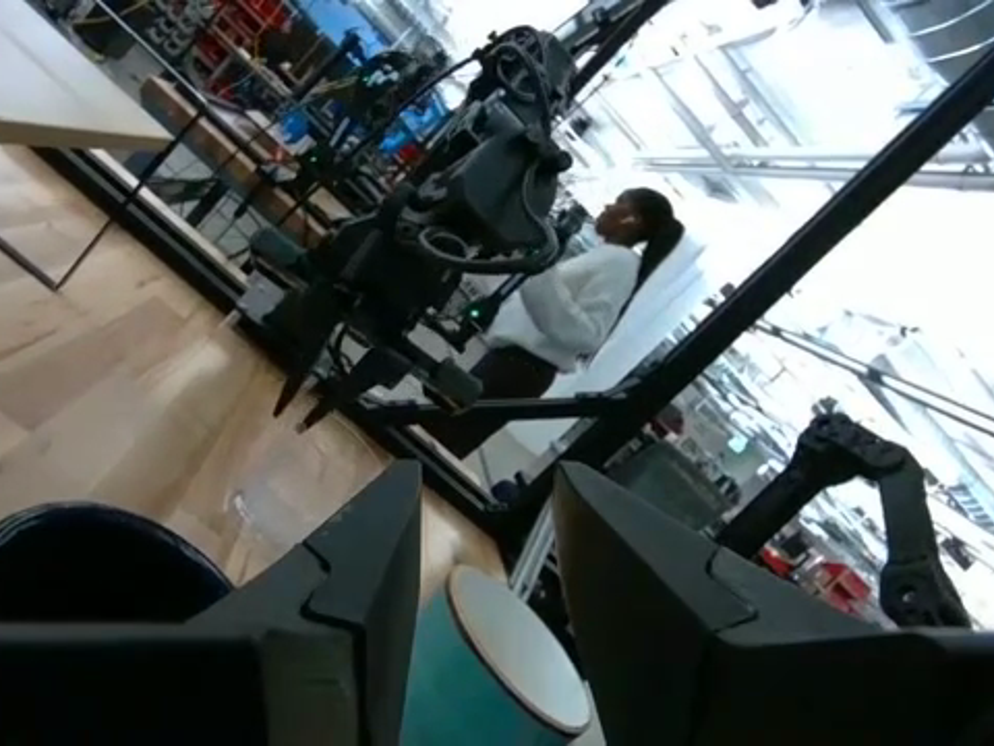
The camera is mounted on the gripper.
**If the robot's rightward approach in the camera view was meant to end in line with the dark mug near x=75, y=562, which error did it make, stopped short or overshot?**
overshot

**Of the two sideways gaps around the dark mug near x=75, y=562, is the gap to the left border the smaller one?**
yes

